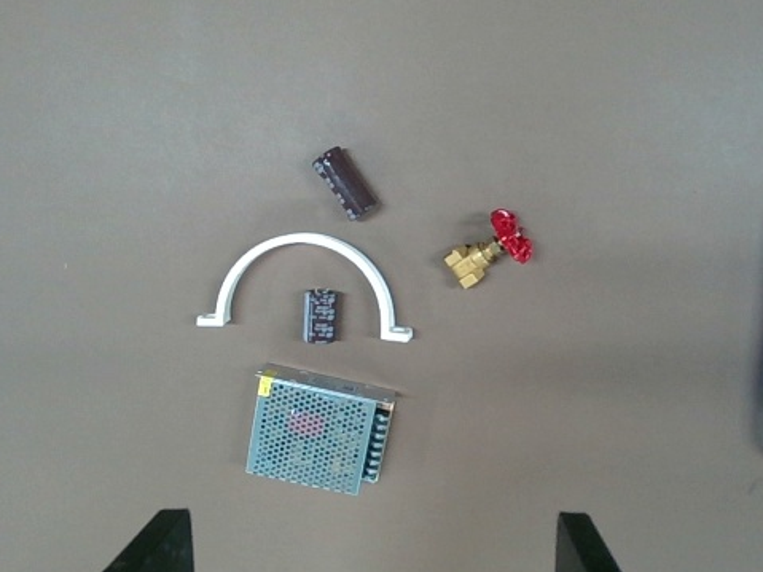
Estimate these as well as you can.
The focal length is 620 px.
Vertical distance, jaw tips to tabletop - 42.3 cm
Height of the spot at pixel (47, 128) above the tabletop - 0.0 cm
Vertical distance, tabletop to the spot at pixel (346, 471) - 3.4 cm
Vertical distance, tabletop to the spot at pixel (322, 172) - 1.8 cm
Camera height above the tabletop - 57.1 cm
